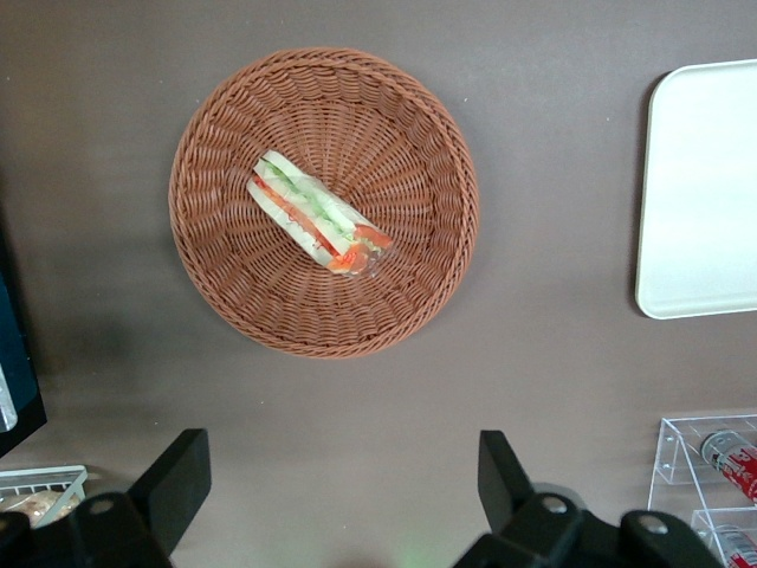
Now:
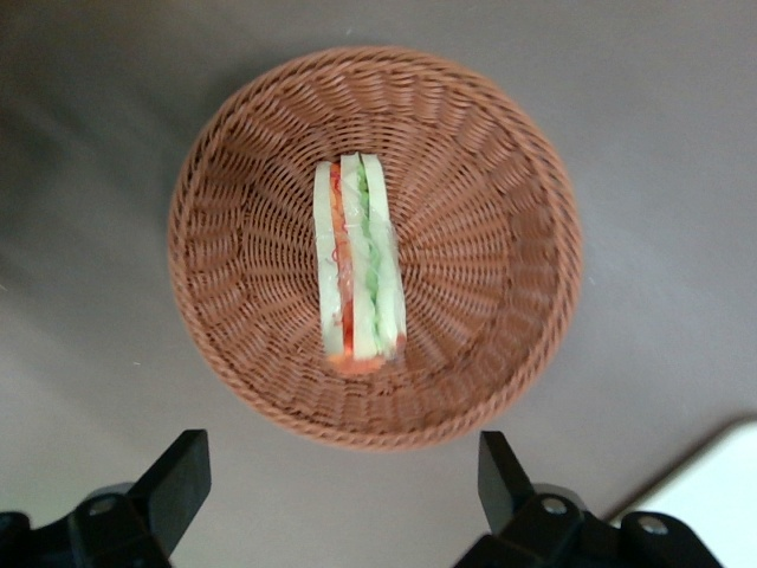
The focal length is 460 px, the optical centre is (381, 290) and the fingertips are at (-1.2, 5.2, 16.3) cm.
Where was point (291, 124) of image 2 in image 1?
[213, 178]
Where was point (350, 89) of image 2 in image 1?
[223, 127]
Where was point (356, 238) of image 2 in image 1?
[293, 198]
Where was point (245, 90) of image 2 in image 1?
[172, 179]
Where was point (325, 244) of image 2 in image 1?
[281, 217]
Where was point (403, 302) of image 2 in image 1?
[350, 208]
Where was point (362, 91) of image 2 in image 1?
[231, 122]
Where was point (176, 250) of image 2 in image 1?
[216, 303]
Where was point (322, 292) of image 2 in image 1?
[299, 241]
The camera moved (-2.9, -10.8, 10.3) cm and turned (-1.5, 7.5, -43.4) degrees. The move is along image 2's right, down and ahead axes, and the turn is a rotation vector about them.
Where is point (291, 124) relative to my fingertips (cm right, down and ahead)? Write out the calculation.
Same point in image 1: (213, 178)
Lens distortion: small
With the camera's turn undone = (213, 178) rotated by (1.5, -7.5, 43.4) degrees = (282, 49)
Disparity in y = 49 − 124 = -75 px
Pixels from centre = 49 − 290 = -241 px
Depth = (focal length × move down − pixels from centre × move ahead) / disparity = (460 × (-10.8) − (-241) × 10.3) / (-75) = (-4968 − (-2482.3)) / (-75) = -2485.7 / (-75) = 33.1 cm
Right of the camera = (x − centre x) × depth / focal length = (291 − 381) × 33.1 / 460 = -6.5 cm
Down from the camera = (y − centre y) × depth / focal length = (124 − 290) × 33.1 / 460 = -11.9 cm
Offset = (right, down, depth) − fingertips = (-6.5, -11.9, 33.1) − (-1.2, 5.2, 16.3) = (-5.3, -17.1, 16.8) cm
Is that point where the fingertips would close? no
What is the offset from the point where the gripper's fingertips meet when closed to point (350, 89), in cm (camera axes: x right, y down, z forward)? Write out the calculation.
Same point in image 1: (223, 127)
Lens distortion: small
With the camera's turn undone = (223, 127) rotated by (1.5, -7.5, 43.4) degrees = (327, 19)
Disparity in y = 19 − 89 = -70 px
Pixels from centre = 19 − 290 = -271 px
Depth = (focal length × move down − pixels from centre × move ahead) / disparity = (460 × (-10.8) − (-271) × 10.3) / (-70) = (-4968 − (-2791.3)) / (-70) = -2176.7 / (-70) = 31.1 cm
Right of the camera = (x − centre x) × depth / focal length = (350 − 381) × 31.1 / 460 = -2.1 cm
Down from the camera = (y − centre y) × depth / focal length = (89 − 290) × 31.1 / 460 = -13.6 cm
Offset = (right, down, depth) − fingertips = (-2.1, -13.6, 31.1) − (-1.2, 5.2, 16.3) = (-0.9, -18.8, 14.8) cm
Is that point where the fingertips would close? no
